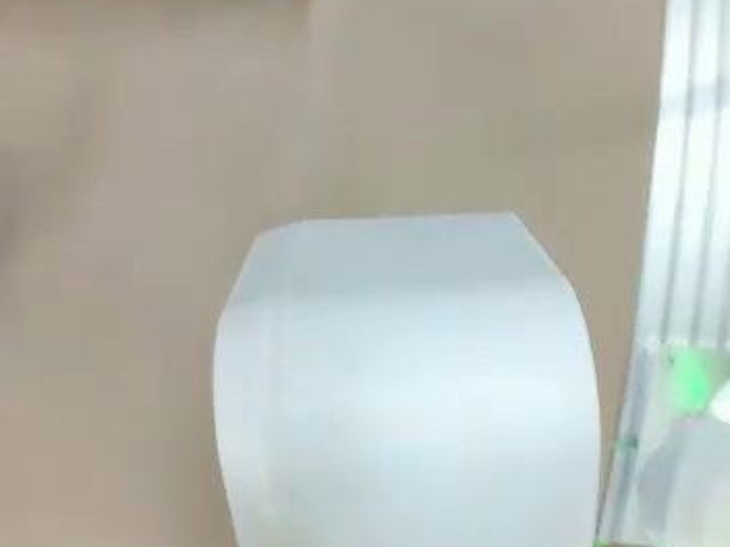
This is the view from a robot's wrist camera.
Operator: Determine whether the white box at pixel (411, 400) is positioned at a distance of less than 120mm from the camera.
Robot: Yes.
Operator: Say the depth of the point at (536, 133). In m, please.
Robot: 0.423m.
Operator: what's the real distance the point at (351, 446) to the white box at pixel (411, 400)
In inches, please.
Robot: 0.3in.
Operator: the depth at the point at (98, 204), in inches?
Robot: 15.5in.
